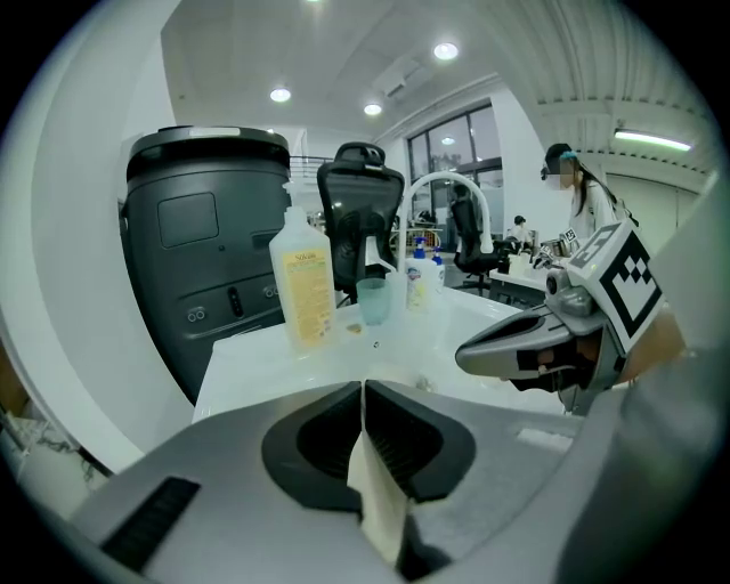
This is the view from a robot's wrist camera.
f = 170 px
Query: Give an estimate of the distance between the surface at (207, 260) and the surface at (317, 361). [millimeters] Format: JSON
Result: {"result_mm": 391}
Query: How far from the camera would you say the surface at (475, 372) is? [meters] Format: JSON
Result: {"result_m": 0.137}
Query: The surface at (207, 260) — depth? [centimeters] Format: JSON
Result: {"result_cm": 35.7}
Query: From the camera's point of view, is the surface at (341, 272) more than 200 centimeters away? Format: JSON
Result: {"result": false}
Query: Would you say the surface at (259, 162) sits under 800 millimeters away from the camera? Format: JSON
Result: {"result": true}
